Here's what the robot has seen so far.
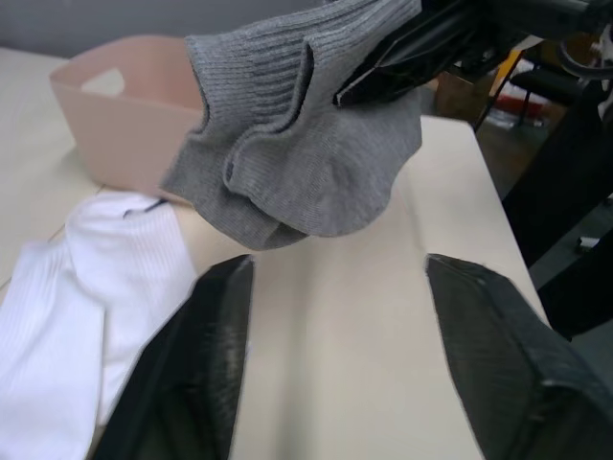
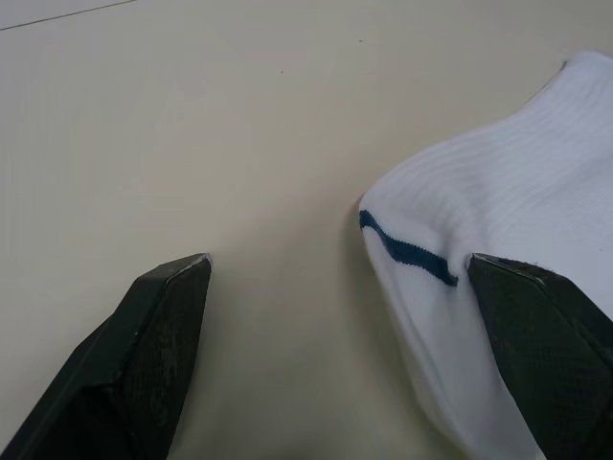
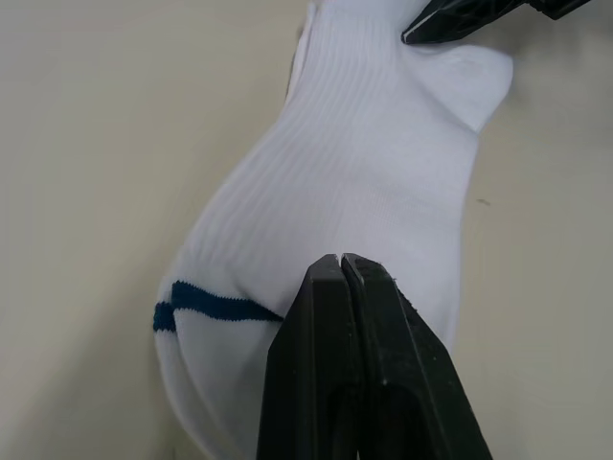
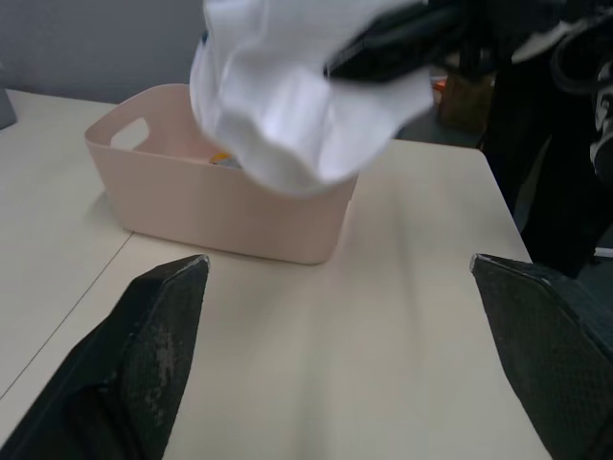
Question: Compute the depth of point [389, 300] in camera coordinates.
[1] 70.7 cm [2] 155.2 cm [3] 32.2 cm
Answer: 3

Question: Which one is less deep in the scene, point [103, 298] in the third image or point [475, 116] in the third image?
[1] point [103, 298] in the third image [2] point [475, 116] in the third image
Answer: 1

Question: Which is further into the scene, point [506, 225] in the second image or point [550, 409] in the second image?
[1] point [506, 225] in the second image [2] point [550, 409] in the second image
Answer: 1

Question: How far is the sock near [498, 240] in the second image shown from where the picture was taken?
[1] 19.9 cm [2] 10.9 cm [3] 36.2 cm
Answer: 2

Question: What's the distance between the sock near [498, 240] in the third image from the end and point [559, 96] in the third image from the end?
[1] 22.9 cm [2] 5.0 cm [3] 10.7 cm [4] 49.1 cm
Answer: 3

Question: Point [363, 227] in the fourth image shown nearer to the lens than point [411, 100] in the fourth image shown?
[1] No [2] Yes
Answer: 1

